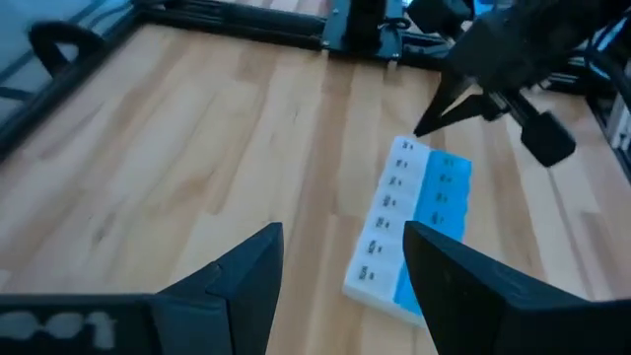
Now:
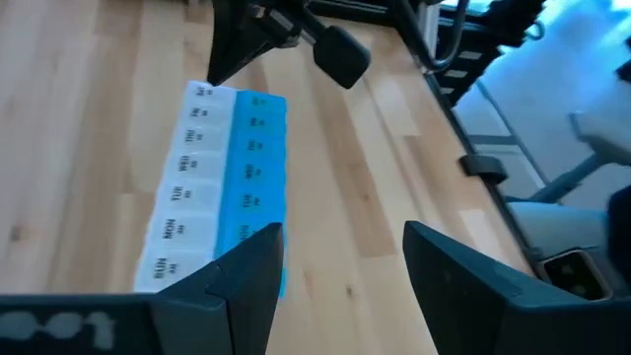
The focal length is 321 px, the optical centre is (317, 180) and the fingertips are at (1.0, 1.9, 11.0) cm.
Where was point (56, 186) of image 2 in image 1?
[291, 201]
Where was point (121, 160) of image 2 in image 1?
[333, 188]
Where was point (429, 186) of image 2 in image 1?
[602, 264]
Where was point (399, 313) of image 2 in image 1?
out of view
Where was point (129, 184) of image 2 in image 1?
[336, 206]
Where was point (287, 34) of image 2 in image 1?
[499, 111]
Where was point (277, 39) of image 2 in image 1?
[488, 114]
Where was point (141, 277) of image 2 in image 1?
[349, 277]
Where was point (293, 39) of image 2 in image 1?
[501, 115]
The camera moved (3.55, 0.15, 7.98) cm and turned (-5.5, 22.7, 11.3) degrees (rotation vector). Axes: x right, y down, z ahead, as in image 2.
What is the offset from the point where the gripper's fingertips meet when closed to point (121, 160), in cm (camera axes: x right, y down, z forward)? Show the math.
In image 1: (333, 188)
Lens distortion: small
Corrected for the turn = (333, 188) rotated by (5.5, -22.7, -11.3) degrees = (200, 166)
Parallax in x = 200 - 121 = 79 px
Pixels from centre = 200 - 317 = -117 px
Depth = (focal length * move right - pixels from centre * move ahead) / parallax = (321 * 3.55 - (-117) * 7.98) / 79 = (1139.55 - (-933.66)) / 79 = 2073.21 / 79 = 26.2 cm
Right of the camera ≈ -16.2 cm
Down from the camera ≈ -1.7 cm
From the fingertips = (right, down, depth) - fingertips = (-16.2, -1.7, 26.2) - (1.0, 1.9, 11.0) = (-17.2, -3.6, 15.2) cm
Is that point where the fingertips would close? no
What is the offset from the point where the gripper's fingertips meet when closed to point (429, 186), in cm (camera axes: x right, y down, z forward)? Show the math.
In image 1: (602, 264)
Lens distortion: small
Corrected for the turn = (602, 264) rotated by (5.5, -22.7, -11.3) degrees = (431, 184)
Parallax in x = 431 - 429 = 2 px, too small to triangulate
Estimated depth ≈ 34.6 cm
Right of the camera = (x - centre x) * depth / focal length = (429 - 317) * 34.6 / 321 = 12.1 cm
Down from the camera = (y - centre y) * depth / focal length = (186 - 180) * 34.6 / 321 = 0.6 cm
From the fingertips = (right, down, depth) - fingertips = (12.1, 0.6, 34.6) - (1.0, 1.9, 11.0) = (11.1, -1.3, 23.6) cm
Is that point where the fingertips would close? no
